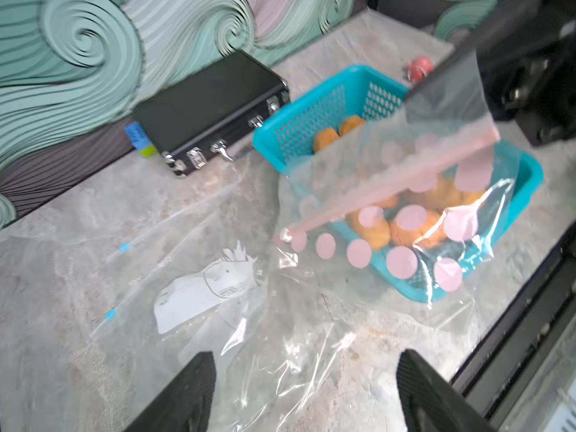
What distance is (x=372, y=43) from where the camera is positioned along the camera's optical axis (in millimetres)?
673

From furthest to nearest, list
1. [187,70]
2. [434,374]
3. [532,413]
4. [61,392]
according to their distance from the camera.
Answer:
[187,70]
[61,392]
[532,413]
[434,374]

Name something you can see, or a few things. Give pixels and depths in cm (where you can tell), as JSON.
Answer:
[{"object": "pink-dotted zipper bag", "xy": [394, 209]}, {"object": "teal basket", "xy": [300, 112], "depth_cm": 43.4}]

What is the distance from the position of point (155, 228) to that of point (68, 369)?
0.762ft

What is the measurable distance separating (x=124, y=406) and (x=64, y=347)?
0.480ft

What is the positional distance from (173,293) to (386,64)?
689mm

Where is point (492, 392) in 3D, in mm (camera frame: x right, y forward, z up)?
(260, 283, -209)

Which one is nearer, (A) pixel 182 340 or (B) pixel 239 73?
(A) pixel 182 340

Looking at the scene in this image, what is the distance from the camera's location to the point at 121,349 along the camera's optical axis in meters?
0.39

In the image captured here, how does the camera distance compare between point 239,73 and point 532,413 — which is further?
point 239,73

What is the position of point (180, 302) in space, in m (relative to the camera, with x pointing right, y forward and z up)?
(-0.160, 0.376, -0.123)

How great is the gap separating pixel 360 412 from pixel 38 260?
61.8 centimetres

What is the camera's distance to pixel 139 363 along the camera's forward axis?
374 mm

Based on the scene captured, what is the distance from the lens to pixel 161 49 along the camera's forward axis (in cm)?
55.1

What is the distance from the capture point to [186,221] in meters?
0.48

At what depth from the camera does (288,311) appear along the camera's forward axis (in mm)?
372

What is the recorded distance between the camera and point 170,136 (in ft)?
1.65

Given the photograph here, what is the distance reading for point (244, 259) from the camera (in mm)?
425
